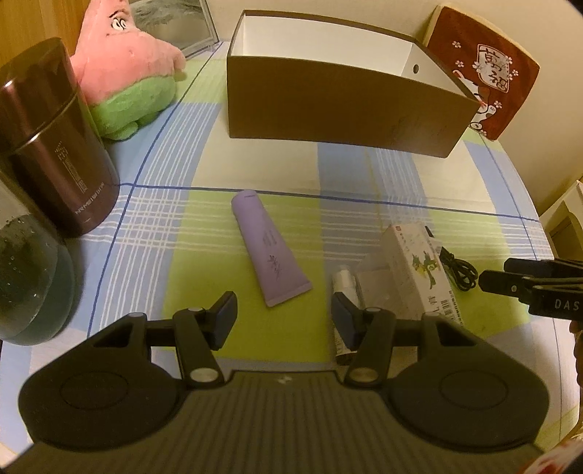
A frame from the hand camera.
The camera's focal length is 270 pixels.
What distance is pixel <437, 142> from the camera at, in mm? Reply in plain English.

Pixel <437, 142> is at a depth of 349 millimeters.

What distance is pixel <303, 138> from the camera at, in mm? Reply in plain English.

Pixel <303, 138> is at a depth of 350 millimeters.

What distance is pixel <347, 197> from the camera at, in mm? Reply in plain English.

Pixel <347, 197> is at a depth of 313 millimeters.

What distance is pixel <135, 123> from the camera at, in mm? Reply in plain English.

Pixel <135, 123> is at a depth of 321 millimeters.

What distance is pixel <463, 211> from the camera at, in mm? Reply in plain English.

Pixel <463, 211> is at a depth of 327 millimeters.

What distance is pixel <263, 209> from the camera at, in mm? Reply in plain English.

Pixel <263, 209> is at a depth of 267 millimeters.

